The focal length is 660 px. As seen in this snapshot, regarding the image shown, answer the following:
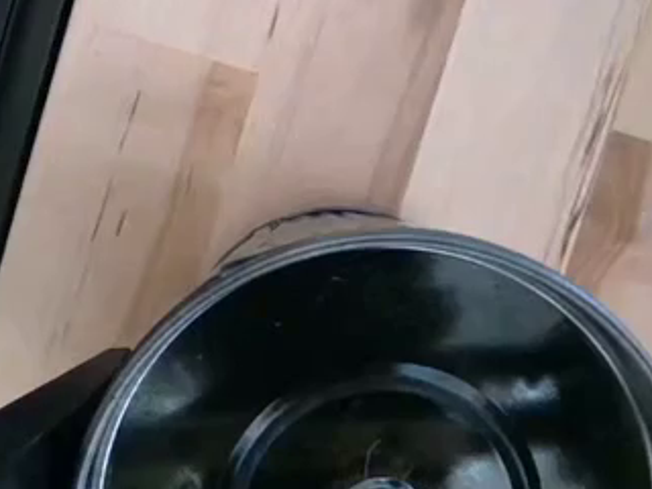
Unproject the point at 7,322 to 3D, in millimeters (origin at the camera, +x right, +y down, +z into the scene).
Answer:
(-84, 21, 171)

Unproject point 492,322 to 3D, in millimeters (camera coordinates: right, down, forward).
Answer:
(19, 9, 77)

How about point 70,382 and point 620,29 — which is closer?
point 70,382

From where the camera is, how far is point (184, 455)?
0.077 m

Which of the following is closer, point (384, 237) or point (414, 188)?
point (384, 237)

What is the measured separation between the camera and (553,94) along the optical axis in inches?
6.53

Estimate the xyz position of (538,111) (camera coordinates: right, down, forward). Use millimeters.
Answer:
(53, -33, 166)

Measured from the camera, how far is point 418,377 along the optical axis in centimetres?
7.8

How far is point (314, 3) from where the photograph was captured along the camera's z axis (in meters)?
0.167

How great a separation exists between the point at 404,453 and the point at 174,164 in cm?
11.2

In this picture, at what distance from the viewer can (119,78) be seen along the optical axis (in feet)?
0.553

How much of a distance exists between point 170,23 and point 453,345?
4.93 inches

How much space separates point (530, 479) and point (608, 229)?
0.103 m

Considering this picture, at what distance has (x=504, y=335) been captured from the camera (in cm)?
7.7

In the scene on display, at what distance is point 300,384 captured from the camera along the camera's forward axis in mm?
78

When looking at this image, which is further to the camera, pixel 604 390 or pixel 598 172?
pixel 598 172

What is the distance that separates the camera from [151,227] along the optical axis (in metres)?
0.169

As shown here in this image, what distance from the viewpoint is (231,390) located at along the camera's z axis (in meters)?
0.077

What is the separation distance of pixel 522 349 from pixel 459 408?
10mm

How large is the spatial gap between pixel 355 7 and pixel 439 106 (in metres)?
0.033

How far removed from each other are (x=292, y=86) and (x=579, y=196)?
7.7 cm
